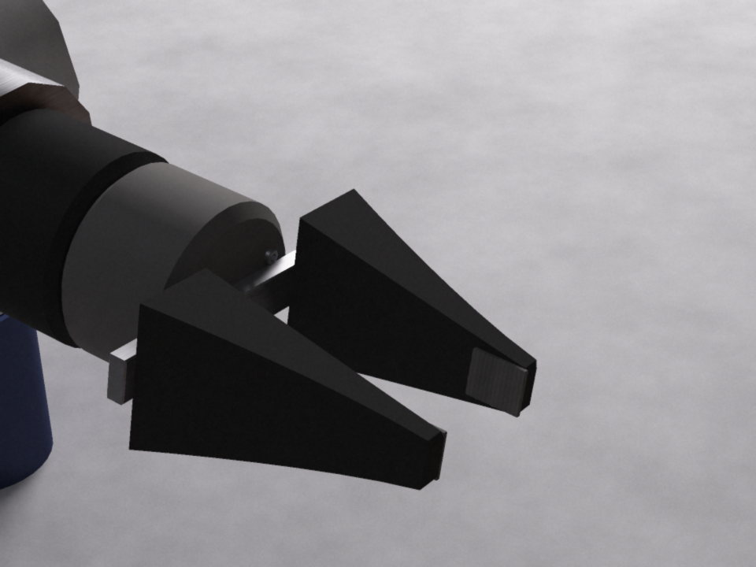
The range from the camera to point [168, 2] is 1321 millimeters.
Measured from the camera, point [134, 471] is 851 millimeters away.
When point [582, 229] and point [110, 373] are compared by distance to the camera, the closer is point [110, 373].
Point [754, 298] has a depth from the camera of 958 millimeters.
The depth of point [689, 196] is 1052 millimeters.
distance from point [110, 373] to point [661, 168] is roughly 626 millimeters
